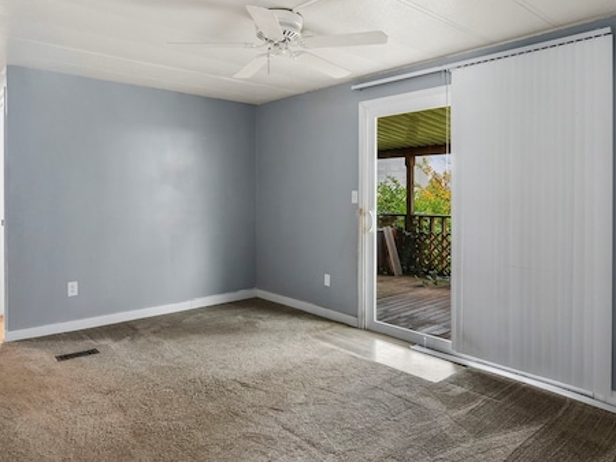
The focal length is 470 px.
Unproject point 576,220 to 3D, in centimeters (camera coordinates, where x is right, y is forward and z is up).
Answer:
(159, 280, 7)

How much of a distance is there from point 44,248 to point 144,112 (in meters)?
1.50

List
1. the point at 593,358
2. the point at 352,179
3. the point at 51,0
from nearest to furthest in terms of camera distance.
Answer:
the point at 51,0 → the point at 593,358 → the point at 352,179

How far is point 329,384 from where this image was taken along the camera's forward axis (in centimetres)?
300

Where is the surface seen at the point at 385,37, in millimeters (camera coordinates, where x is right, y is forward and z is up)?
(402, 2401, 1015)

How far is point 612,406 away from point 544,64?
203 cm

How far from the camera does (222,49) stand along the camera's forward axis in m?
3.15

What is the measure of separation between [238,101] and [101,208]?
1.87 m

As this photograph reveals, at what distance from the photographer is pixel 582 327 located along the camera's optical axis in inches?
111

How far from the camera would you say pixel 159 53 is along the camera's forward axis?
325 centimetres

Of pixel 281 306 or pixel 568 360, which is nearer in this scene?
pixel 568 360

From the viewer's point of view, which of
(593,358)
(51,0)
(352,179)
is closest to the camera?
(51,0)

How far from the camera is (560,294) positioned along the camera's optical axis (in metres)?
2.89

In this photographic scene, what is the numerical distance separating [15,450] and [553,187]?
323cm

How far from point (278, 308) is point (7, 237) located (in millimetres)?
2530

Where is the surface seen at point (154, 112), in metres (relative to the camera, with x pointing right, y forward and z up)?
(-1.48, 4.37, 1.14)

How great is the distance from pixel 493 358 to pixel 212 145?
129 inches

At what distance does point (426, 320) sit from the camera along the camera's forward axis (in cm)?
450

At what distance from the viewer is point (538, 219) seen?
9.73 feet

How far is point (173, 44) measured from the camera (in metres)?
2.96

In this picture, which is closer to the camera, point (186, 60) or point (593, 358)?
point (593, 358)

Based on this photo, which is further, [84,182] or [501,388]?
[84,182]

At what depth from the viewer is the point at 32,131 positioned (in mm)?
3695
